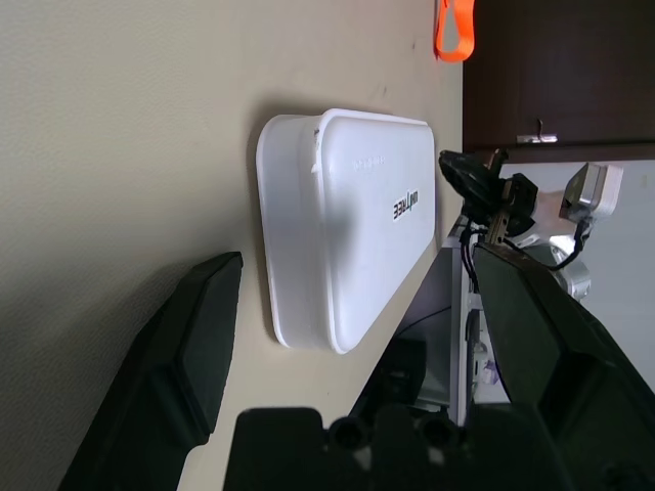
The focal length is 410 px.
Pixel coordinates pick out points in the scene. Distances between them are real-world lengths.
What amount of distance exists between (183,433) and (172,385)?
0.042ft

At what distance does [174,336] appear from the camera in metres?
0.081

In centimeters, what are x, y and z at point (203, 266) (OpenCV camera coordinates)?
(-3.4, 0.5, 11.0)

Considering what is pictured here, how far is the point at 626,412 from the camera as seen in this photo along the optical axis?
0.064 m

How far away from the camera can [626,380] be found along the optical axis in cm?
6.6

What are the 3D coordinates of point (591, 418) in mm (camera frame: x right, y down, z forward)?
(46, 30, 71)

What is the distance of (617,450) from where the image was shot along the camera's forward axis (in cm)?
6.4

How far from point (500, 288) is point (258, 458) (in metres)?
0.072

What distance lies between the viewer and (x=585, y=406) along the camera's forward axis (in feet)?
0.238

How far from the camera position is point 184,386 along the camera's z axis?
0.079 metres

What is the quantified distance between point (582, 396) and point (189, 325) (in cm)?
7.7

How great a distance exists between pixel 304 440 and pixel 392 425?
0.044 feet

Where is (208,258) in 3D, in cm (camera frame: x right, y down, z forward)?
(-3.4, 0.3, 11.5)

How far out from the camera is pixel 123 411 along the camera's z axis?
0.066 m

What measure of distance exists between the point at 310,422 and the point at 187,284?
5.1cm

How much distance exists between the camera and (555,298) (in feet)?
0.280

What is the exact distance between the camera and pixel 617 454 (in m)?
0.064

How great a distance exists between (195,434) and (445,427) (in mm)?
54
